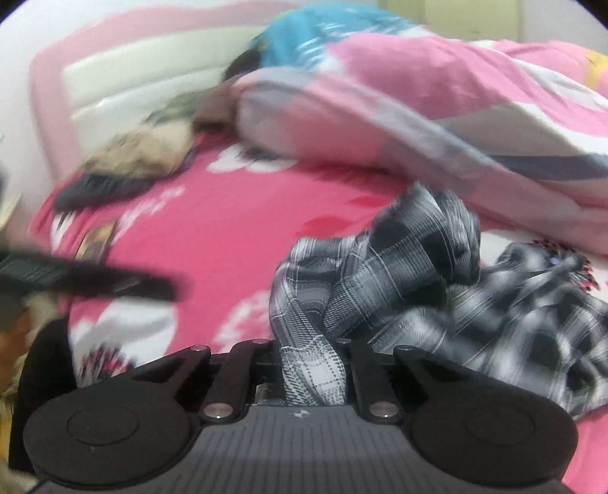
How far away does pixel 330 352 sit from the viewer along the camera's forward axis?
3.79 inches

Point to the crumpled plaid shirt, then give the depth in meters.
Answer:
(399, 281), 0.131 meters

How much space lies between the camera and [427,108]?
0.963 feet

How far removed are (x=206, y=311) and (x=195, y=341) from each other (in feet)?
0.119

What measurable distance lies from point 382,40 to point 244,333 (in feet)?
1.397

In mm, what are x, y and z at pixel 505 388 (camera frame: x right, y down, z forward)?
(54, 34, 55)

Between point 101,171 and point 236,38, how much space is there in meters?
0.895

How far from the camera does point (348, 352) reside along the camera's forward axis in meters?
0.093

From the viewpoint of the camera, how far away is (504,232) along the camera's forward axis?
0.315 metres

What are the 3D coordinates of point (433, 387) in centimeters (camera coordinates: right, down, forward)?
(3.3, 3.2, 6.2)

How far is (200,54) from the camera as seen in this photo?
84.2 centimetres

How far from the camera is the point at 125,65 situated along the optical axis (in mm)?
671

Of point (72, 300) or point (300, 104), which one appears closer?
point (72, 300)

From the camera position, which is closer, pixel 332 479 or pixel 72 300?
pixel 332 479

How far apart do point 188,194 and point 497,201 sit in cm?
48.6

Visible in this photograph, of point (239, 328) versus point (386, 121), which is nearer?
point (239, 328)

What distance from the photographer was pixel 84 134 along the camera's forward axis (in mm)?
678

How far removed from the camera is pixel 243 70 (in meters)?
0.630
